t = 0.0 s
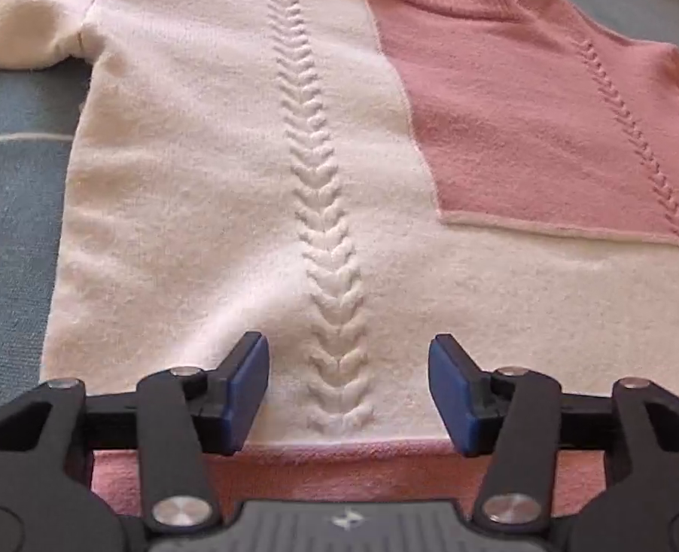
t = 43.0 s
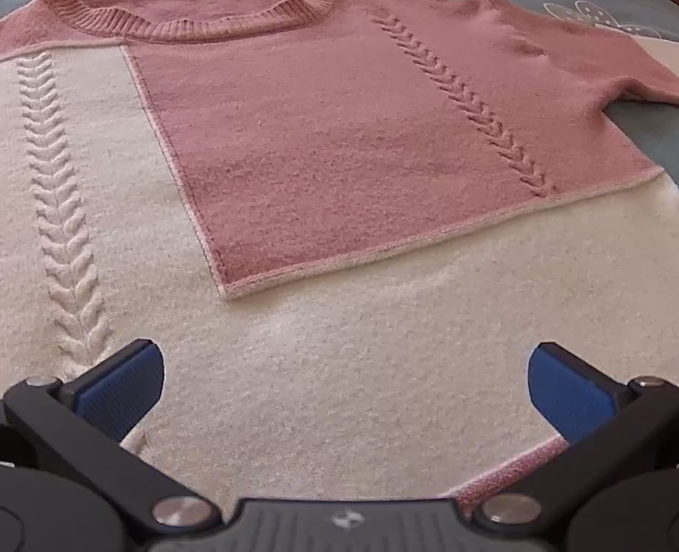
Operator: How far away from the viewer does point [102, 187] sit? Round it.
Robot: ~22 cm
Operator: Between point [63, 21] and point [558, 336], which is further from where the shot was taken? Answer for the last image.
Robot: point [63, 21]
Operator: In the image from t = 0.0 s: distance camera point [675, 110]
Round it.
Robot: ~39 cm
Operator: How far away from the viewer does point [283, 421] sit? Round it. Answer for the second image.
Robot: ~17 cm
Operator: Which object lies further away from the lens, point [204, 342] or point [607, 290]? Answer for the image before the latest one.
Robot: point [607, 290]
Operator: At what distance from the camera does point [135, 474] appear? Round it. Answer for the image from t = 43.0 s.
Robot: ~7 cm
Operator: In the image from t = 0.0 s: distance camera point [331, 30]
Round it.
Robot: ~30 cm
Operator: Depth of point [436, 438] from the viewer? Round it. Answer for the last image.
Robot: ~18 cm
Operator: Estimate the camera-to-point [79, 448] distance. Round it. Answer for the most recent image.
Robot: ~7 cm
